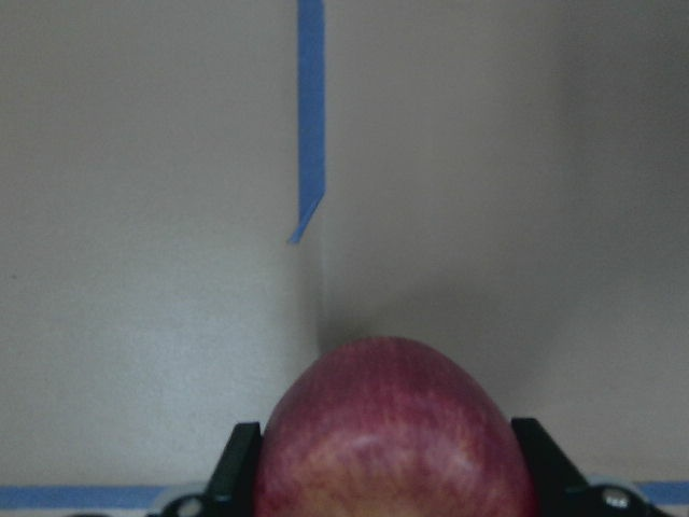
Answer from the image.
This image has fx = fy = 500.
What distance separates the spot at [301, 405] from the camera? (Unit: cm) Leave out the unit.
13.4
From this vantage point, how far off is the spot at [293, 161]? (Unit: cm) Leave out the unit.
18.2
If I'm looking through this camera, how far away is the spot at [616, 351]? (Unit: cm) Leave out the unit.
18.5
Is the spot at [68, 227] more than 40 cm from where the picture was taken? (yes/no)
No.
